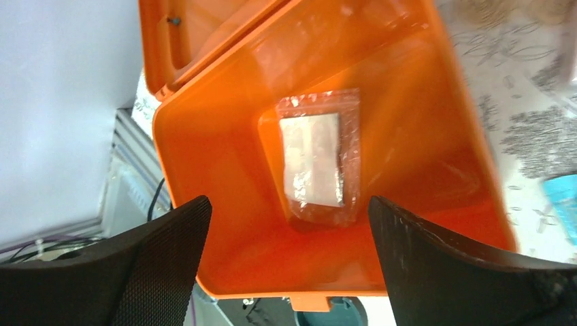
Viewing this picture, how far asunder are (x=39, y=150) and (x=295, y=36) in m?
0.487

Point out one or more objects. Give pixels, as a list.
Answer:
- clear plastic packet [316, 159]

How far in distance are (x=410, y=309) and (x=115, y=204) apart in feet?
2.039

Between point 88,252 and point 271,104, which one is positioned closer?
point 88,252

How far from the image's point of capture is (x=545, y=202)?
0.657 ft

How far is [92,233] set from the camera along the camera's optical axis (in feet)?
2.061

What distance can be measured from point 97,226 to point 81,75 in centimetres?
35.0

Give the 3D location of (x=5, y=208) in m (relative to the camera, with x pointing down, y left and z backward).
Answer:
(0.070, 0.473, -0.483)

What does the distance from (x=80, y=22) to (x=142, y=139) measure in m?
0.181

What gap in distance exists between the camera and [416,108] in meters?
0.236

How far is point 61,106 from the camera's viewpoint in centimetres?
44.8

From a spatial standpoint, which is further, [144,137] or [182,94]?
[144,137]

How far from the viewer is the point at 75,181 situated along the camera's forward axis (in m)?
0.548

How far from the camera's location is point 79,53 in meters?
0.422

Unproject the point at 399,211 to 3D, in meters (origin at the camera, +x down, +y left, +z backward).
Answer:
(0.018, -0.042, -0.116)

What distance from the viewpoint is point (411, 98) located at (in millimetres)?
236

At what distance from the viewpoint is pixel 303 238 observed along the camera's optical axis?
303 millimetres

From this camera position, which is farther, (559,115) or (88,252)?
(559,115)
